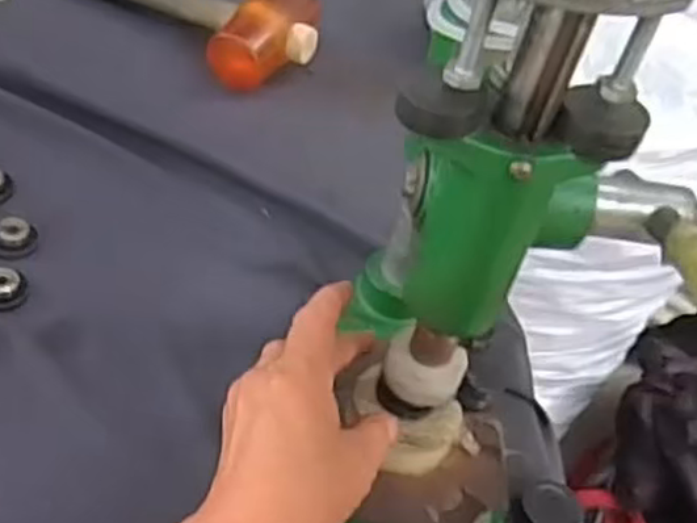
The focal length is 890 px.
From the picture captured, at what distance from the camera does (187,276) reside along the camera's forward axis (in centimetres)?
57.6

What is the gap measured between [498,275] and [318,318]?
0.086 m

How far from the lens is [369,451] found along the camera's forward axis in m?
0.411

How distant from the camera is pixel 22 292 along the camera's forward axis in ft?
1.771

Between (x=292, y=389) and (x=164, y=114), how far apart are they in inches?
14.40

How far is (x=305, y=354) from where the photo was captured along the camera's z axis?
403 millimetres

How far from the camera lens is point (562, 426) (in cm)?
105.6

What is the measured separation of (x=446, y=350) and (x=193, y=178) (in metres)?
0.280

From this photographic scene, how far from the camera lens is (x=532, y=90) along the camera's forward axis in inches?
13.47

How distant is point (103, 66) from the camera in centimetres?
71.5

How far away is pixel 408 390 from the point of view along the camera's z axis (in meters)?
0.446

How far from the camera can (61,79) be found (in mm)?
694

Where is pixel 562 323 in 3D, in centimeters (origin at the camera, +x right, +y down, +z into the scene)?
(20.7, 6.3, 91.7)

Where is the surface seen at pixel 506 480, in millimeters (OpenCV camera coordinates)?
(82, 116, 483)

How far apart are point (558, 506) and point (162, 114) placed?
1.334 ft

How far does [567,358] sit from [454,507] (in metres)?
0.536

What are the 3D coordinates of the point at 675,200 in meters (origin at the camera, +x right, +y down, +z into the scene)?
(0.138, -0.025, 0.409)
